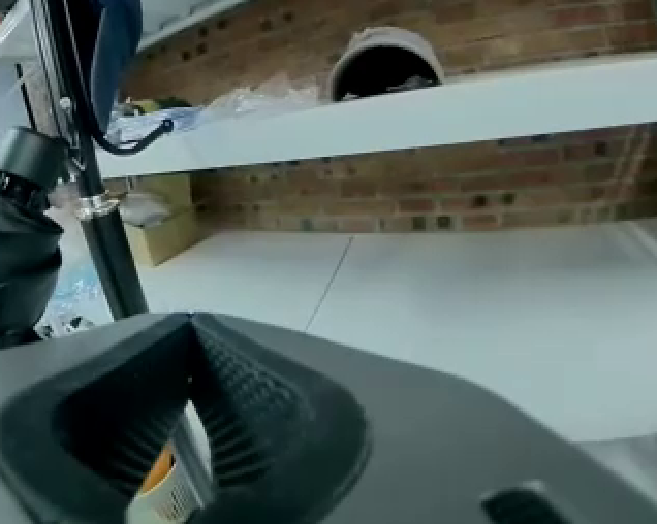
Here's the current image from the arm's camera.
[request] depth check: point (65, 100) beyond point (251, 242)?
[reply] no
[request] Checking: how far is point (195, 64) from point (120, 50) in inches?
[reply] 35.4
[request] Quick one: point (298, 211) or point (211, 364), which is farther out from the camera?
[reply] point (298, 211)
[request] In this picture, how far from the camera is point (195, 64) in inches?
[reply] 36.0
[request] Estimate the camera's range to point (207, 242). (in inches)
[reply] 42.4
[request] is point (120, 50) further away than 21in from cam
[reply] no
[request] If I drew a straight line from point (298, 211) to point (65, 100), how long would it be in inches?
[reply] 36.7
